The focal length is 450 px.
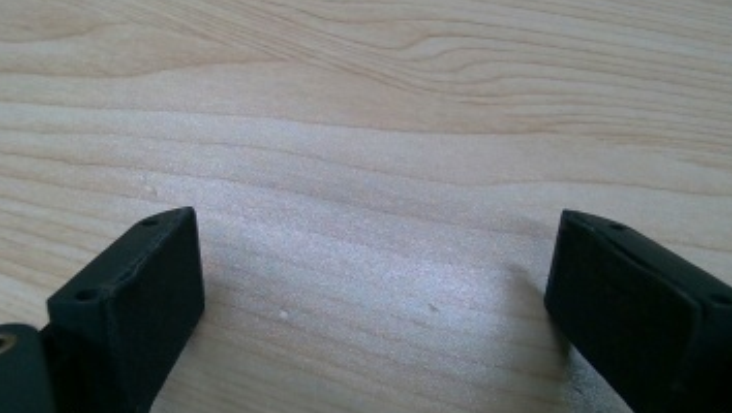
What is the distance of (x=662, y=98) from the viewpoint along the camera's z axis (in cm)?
13.7

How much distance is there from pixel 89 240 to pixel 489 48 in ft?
0.411

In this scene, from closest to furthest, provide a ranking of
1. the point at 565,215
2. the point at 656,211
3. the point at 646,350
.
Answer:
the point at 646,350
the point at 565,215
the point at 656,211

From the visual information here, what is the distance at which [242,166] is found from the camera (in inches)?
4.59

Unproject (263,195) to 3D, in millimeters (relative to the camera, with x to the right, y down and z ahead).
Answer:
(-26, -3, 113)

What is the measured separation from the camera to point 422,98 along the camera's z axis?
0.132m

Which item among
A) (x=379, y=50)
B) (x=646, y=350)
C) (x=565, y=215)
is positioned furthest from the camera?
(x=379, y=50)

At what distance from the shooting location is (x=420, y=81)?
135 mm

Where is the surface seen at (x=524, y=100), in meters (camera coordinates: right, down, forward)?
(0.045, -0.031, 0.133)

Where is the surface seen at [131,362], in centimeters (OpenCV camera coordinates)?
(-3.2, 2.1, 5.9)

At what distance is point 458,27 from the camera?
147 millimetres

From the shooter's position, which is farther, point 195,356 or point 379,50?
point 379,50

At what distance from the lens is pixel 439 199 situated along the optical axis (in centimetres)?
11.5

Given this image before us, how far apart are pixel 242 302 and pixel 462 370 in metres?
0.050

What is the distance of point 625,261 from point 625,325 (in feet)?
0.033

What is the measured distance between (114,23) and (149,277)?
0.113 meters

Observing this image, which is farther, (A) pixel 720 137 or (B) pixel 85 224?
(A) pixel 720 137

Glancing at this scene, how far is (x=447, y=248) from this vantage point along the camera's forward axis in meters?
0.109

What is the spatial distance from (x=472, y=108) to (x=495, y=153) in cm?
1.6

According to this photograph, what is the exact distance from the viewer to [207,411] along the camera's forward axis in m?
0.087

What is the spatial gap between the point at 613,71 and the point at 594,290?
9.0cm

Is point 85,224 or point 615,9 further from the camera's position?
point 615,9

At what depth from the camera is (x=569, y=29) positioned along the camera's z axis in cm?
15.0
